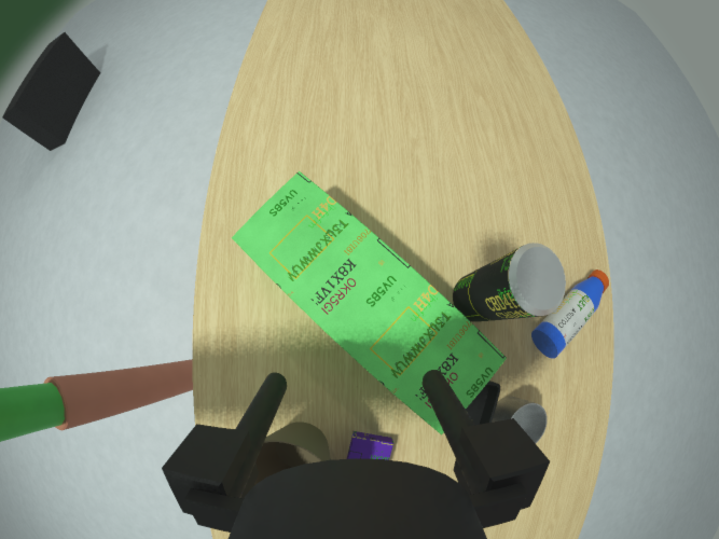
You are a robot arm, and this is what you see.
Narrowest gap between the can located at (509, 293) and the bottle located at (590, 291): 5.3 centimetres
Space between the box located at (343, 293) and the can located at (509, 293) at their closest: 1.6 centimetres
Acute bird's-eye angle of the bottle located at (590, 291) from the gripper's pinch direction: 34 degrees
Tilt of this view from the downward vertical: 11 degrees
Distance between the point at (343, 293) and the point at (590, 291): 28.8 centimetres
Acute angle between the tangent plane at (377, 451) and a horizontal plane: 0 degrees
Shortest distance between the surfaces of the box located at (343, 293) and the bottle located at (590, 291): 7.0 centimetres
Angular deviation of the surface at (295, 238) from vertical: 90 degrees
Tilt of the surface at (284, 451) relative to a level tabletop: 1 degree
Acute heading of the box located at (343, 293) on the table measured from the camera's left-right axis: 43 degrees
